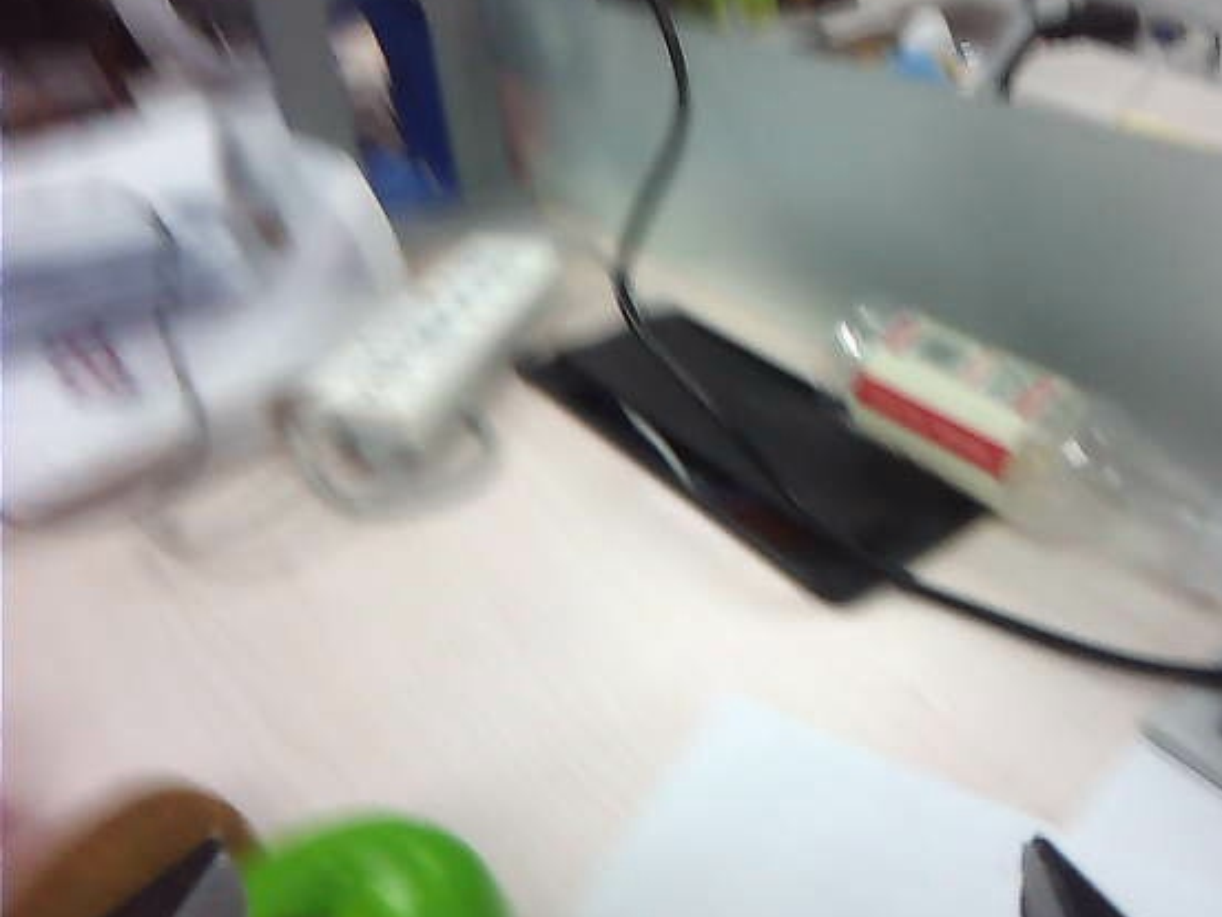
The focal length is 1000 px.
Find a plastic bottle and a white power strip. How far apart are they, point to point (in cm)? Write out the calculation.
Plastic bottle: at (1046, 452), depth: about 41.5 cm
White power strip: at (381, 406), depth: about 47.5 cm
Gap in the image plane: about 29.4 cm
Depth gap = 47.5 - 41.5 = 6.0 cm
Total distance = sqrt(gap in the image plane^2 + depth gap^2) = sqrt(29.4^2 + 6.0^2) = 30.0 cm
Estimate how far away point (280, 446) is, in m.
0.526
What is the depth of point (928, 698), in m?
0.375
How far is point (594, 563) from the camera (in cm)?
44.4
